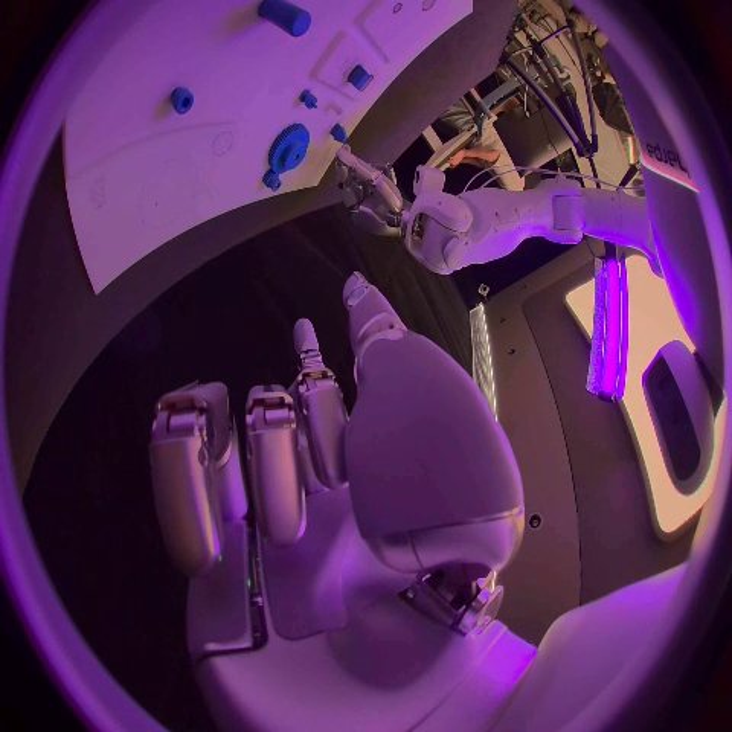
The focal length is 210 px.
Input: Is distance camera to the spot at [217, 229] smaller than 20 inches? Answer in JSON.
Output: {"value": true}
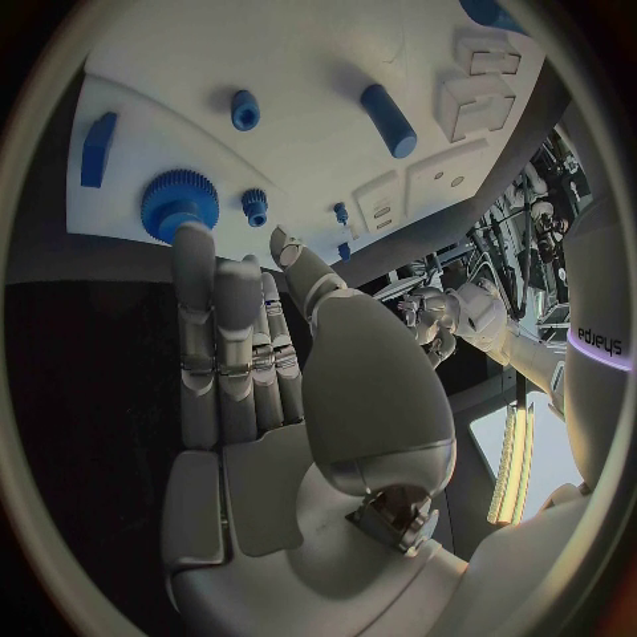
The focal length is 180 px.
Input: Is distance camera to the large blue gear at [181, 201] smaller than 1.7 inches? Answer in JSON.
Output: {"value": false}
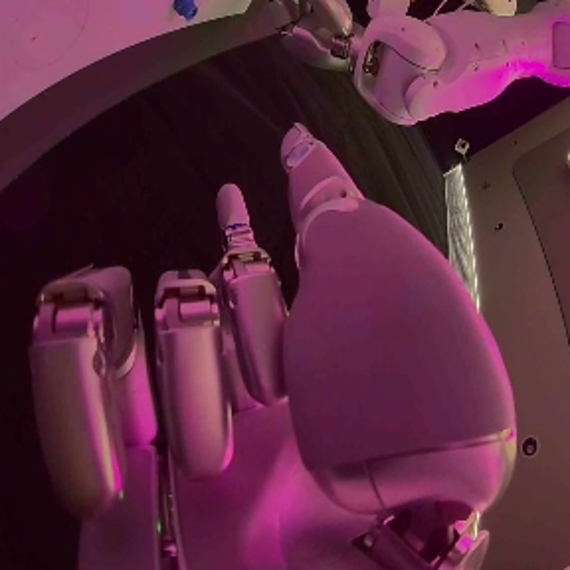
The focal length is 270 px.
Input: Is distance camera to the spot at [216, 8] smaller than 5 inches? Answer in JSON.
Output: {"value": false}
